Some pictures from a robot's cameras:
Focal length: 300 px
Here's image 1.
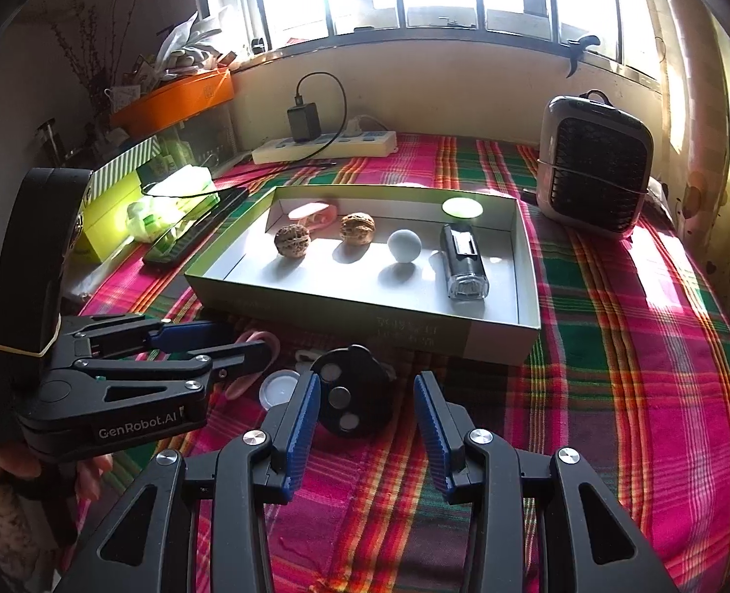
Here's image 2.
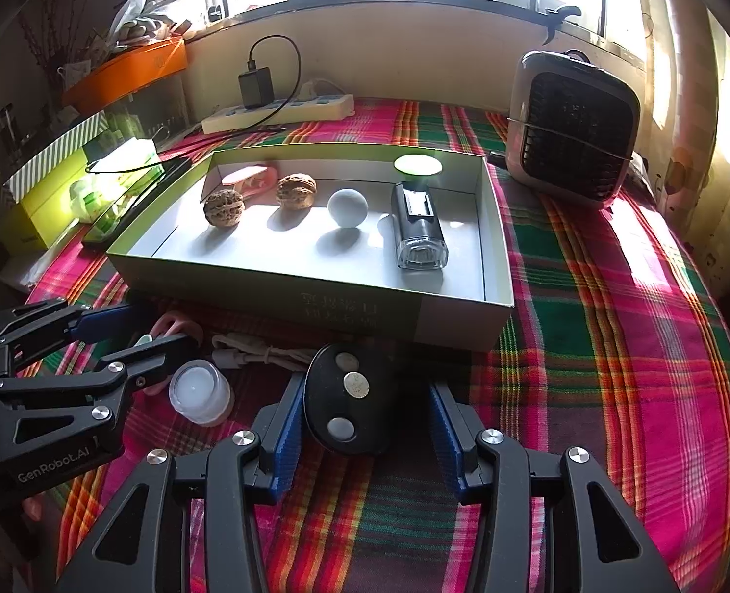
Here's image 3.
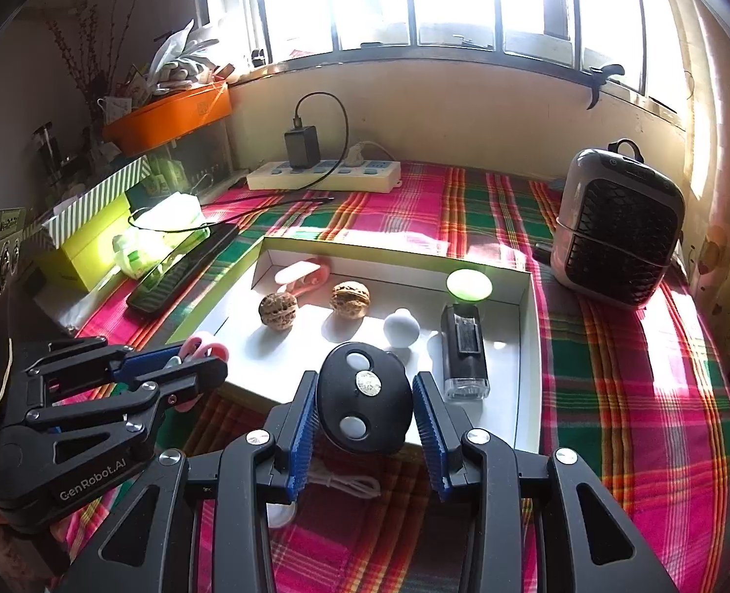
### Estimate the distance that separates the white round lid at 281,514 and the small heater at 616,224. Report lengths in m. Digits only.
0.298

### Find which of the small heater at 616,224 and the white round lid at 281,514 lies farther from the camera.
small heater

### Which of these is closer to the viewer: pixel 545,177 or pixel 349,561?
pixel 349,561

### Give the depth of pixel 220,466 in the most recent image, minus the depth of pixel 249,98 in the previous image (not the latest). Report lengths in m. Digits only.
-0.317

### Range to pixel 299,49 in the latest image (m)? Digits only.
0.440

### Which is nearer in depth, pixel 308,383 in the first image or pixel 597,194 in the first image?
pixel 308,383 in the first image

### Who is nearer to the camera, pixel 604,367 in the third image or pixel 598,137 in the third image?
pixel 604,367 in the third image

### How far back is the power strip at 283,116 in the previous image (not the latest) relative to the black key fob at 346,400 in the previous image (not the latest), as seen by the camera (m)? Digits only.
0.273

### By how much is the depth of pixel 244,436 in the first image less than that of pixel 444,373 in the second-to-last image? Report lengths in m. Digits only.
0.054

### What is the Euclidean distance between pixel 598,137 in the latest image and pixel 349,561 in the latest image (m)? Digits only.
0.614

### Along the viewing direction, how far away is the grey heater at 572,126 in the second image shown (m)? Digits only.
0.170

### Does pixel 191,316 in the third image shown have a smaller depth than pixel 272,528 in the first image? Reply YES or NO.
NO

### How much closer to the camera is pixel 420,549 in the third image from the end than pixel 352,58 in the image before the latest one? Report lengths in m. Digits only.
0.305

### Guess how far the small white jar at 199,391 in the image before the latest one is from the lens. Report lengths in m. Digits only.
0.110

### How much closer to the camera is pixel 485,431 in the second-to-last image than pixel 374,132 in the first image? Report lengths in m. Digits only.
0.376

